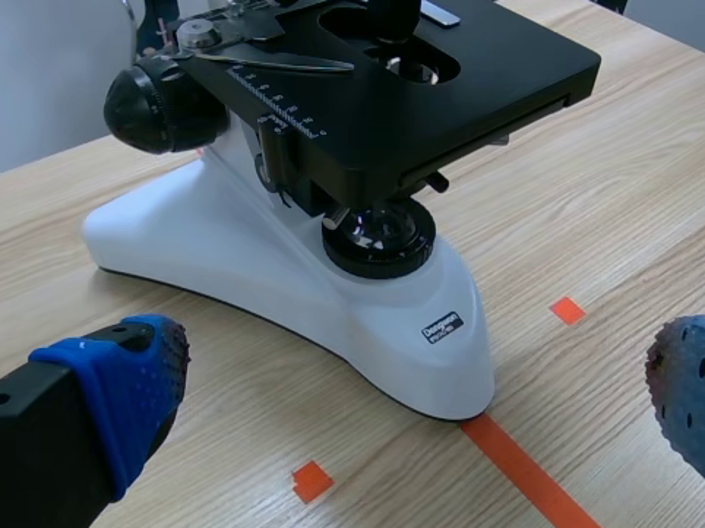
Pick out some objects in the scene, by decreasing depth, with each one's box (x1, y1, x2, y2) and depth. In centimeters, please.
- orange tape: [550, 297, 587, 326]; 40.4 cm
- orange tape: [293, 461, 333, 503]; 32.2 cm

